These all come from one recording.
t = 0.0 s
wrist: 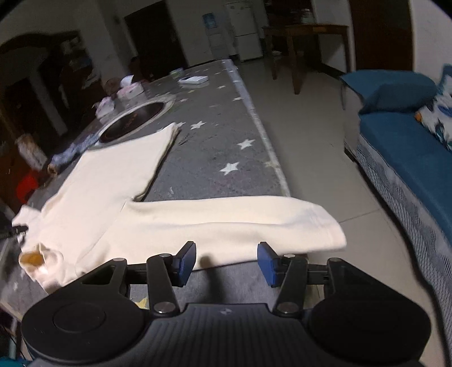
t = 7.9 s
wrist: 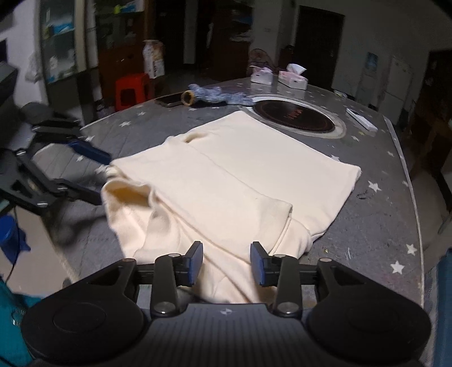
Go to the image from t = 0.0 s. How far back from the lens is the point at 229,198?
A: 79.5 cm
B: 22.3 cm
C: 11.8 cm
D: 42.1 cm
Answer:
B
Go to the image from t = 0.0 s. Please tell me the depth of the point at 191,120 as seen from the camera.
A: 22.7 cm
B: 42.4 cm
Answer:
B
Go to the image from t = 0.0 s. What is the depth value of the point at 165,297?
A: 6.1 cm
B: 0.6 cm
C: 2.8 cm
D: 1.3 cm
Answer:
A
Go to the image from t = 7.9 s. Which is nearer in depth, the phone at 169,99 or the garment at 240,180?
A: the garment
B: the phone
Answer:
A
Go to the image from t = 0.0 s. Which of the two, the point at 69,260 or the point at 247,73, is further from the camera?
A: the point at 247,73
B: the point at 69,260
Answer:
A
